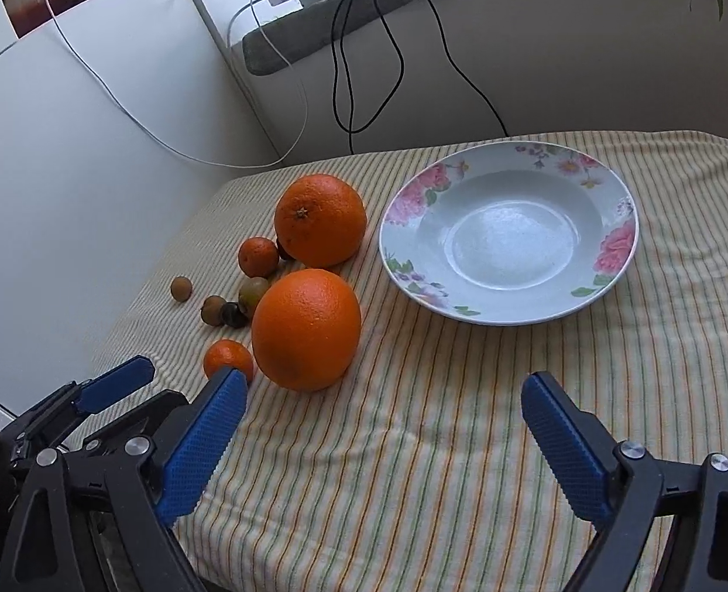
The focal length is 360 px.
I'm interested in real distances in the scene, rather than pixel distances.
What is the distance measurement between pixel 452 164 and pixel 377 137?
11.56 inches

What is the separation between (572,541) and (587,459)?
0.325 ft

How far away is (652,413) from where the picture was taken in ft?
0.432

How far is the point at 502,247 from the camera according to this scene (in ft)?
0.780

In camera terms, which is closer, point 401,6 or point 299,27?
point 401,6

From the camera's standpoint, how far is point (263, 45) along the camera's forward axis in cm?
45.7

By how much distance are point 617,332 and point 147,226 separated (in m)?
0.534

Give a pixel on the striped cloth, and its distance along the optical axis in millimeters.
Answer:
(671, 371), 138 millimeters

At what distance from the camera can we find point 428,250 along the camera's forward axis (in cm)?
24.9

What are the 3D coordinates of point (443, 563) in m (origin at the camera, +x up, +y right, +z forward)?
(-0.127, 0.035, 0.133)

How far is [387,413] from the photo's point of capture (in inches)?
7.78

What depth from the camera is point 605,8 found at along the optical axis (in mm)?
254

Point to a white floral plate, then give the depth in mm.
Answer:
(620, 231), 177 mm

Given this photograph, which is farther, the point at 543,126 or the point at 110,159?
the point at 543,126

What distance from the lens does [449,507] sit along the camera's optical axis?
150mm

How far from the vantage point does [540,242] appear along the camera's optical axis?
226 mm

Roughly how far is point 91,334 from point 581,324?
0.509 metres

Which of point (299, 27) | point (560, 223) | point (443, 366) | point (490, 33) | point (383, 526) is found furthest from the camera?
point (299, 27)

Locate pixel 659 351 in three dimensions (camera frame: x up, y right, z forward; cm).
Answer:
(-3.4, 16.2, 14.8)
